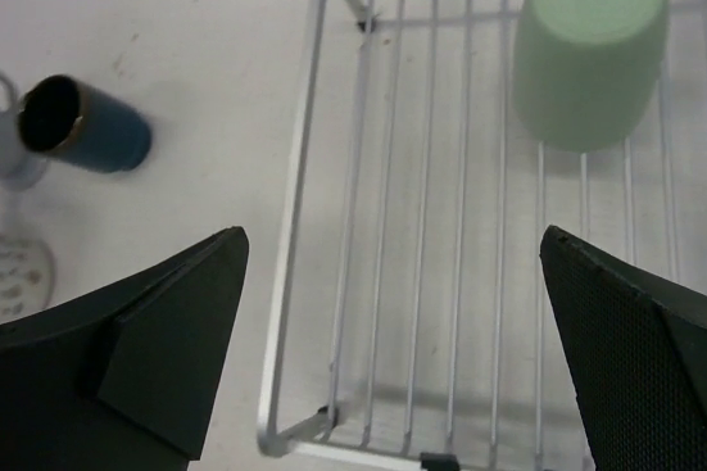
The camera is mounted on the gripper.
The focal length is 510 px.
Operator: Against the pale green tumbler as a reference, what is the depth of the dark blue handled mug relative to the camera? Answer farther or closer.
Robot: Farther.
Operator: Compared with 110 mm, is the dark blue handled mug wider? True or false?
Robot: False.
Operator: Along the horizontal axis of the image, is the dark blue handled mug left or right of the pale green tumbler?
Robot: Left.
